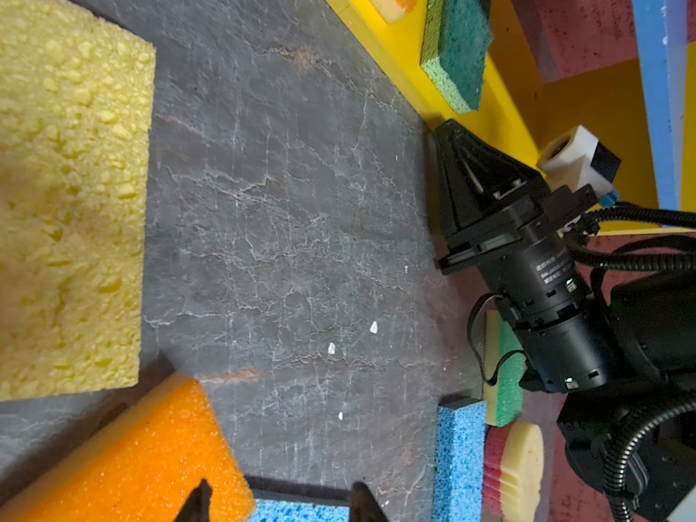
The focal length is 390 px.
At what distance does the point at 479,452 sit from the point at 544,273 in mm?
200

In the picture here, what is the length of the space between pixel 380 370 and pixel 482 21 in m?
0.28

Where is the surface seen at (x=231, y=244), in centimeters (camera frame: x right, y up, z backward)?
(-5.8, 0.7, -18.5)

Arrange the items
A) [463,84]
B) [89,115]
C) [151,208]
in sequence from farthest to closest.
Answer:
[463,84], [151,208], [89,115]

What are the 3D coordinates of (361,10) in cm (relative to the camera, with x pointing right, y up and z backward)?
(0.5, 14.3, -25.3)

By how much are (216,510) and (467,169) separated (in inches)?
10.48

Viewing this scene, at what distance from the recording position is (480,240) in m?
0.30

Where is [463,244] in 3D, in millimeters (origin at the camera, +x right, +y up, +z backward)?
(85, 11, -323)

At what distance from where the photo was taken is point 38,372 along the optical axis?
0.10 meters

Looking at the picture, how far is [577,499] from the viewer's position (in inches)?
28.70

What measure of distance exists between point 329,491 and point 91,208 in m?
0.21

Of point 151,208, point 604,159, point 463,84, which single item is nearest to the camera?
point 151,208

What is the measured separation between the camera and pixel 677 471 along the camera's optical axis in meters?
0.28

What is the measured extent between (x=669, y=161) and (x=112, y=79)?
395mm

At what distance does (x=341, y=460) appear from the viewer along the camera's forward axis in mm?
252

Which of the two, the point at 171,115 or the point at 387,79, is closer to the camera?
the point at 171,115

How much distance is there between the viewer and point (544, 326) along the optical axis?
0.984 ft

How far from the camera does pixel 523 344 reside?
0.31 metres

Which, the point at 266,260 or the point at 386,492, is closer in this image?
the point at 266,260

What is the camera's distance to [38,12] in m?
0.11

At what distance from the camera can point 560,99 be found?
563 mm

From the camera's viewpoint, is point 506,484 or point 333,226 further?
point 506,484

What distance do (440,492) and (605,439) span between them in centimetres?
14.0
